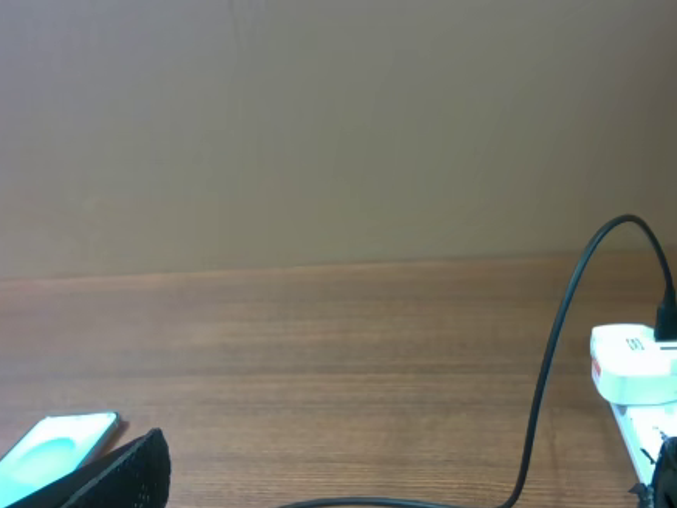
[request] Do I correct left or right to get aligned with the white adapter at pixel (649, 372)?
[reply] Right.
[request] Do I correct left or right to get aligned with the phone at pixel (64, 440)?
[reply] Left.
[request] Going 270 mm along the direction the fingers point: short of the phone at pixel (64, 440) still? (yes/no)
[reply] No.
[request] how far forward along the approach axis is the white adapter at pixel (649, 372) relative to the finger tips
(in millimeters)
[reply] 192 mm.
